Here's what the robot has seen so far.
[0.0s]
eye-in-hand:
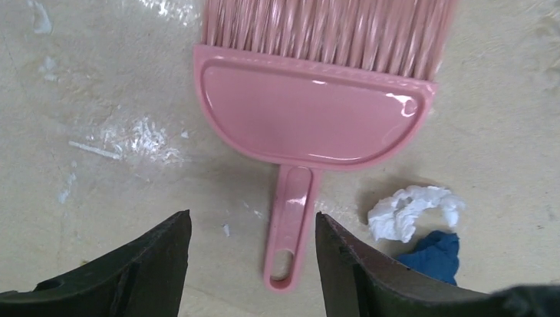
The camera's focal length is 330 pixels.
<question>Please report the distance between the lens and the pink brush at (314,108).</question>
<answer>approximately 173 mm</answer>
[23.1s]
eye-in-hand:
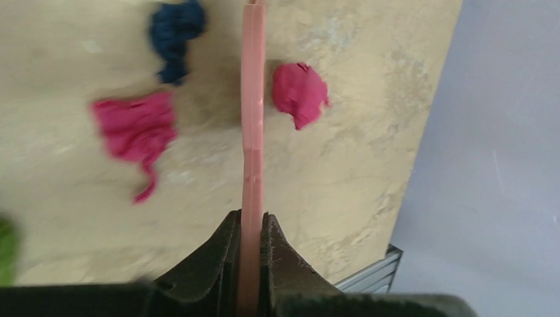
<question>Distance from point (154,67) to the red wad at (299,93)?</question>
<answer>approximately 114 mm</answer>
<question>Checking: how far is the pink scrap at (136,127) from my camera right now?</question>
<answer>approximately 216 mm</answer>
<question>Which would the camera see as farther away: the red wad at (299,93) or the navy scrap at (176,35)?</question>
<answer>the red wad</answer>
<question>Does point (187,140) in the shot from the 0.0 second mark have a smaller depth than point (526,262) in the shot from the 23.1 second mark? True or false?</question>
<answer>true</answer>
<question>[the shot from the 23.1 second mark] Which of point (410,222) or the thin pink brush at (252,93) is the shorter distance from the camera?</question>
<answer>the thin pink brush at (252,93)</answer>
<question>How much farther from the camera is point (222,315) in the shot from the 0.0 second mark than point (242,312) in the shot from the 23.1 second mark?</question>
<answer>103 mm</answer>
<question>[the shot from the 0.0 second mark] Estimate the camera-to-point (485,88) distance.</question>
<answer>approximately 179 mm</answer>
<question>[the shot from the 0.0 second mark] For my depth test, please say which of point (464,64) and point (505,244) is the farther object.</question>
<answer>point (505,244)</answer>
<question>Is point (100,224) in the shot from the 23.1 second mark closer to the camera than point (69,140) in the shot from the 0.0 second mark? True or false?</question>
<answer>false</answer>
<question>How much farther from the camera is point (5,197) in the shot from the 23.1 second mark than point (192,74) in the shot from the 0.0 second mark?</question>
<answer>29 mm</answer>
